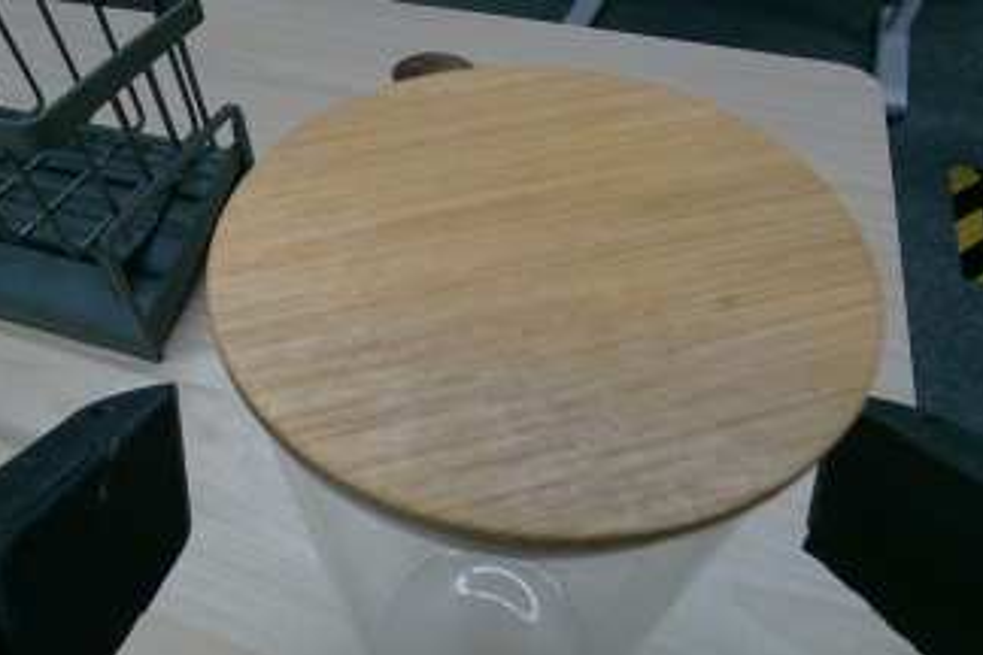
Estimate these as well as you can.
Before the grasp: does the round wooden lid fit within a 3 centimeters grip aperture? No
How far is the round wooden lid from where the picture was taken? Around 6.9 centimeters
